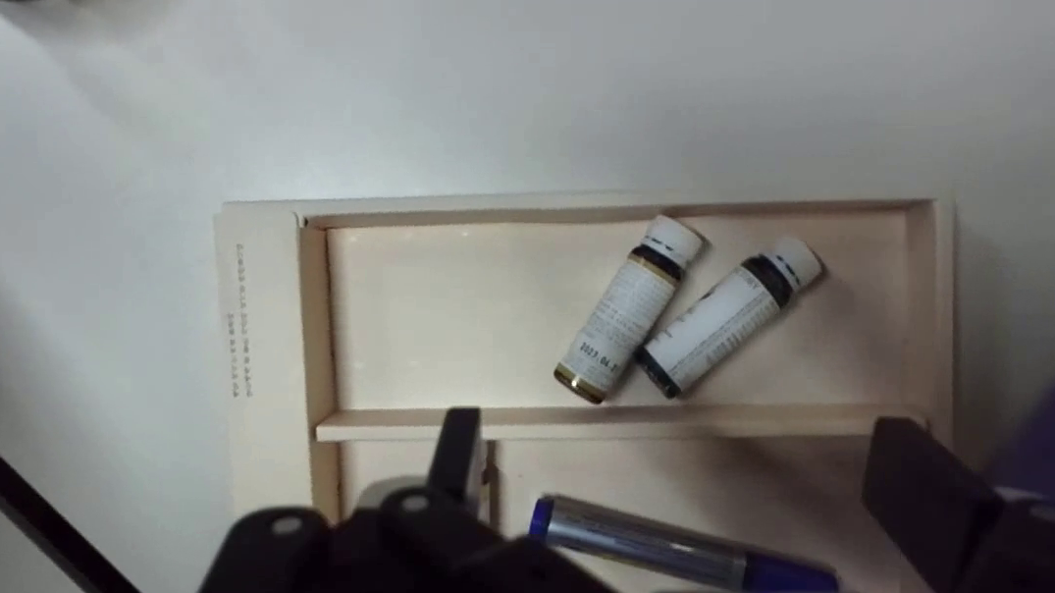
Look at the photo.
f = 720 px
[request] The small bottle seen at <638, 296> — how wide is it in reality?
[reply] 0.023 m
[request] From the camera, how far is the small bottle seen at <638, 296>?
[reply] 0.280 m
[request] So how long's the small bottle seen at <638, 296>?
[reply] 0.077 m
